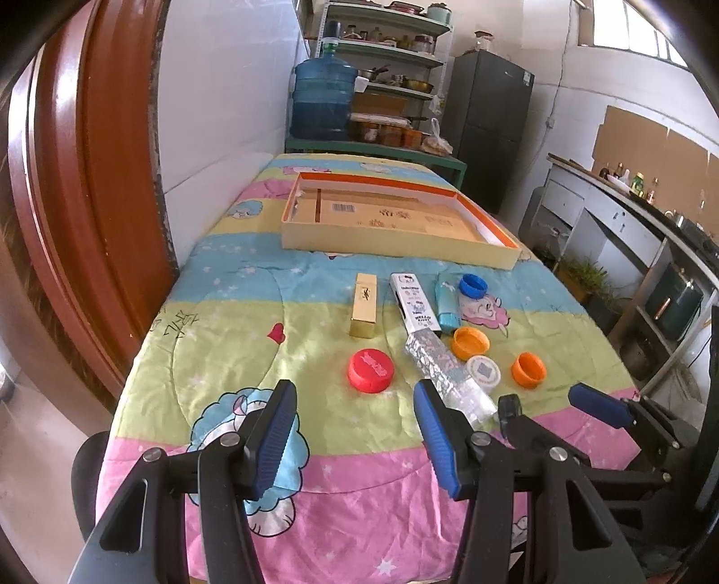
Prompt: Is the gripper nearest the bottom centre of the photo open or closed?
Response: Open

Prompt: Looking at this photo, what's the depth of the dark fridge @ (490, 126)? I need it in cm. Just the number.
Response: 161.1

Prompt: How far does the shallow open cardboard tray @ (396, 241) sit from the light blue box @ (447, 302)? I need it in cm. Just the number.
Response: 9.3

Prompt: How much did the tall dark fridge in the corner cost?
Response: The photo can't tell us what the fridge cost.

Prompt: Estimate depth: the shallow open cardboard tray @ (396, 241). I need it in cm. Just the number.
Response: 28.7

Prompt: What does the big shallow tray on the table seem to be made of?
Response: Cardboard

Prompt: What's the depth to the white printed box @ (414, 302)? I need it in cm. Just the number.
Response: 22.9

